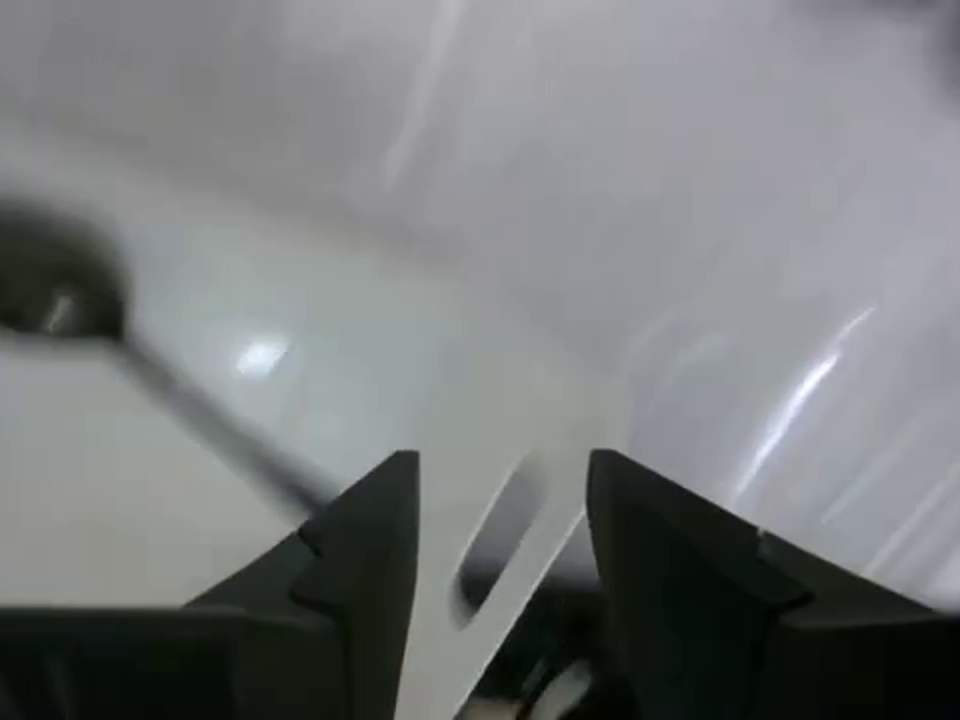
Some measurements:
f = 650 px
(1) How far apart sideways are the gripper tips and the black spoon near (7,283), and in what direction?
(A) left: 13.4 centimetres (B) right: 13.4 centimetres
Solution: A
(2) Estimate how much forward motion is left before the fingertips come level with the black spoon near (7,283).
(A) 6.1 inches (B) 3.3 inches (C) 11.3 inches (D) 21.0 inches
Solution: B
